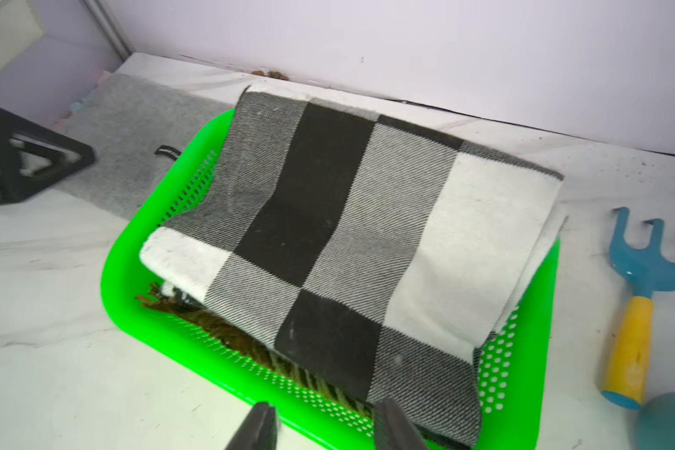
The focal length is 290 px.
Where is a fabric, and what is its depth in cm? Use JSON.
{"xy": [359, 241], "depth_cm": 26.9}
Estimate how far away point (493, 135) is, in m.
0.416
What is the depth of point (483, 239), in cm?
22.8
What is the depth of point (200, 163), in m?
0.346
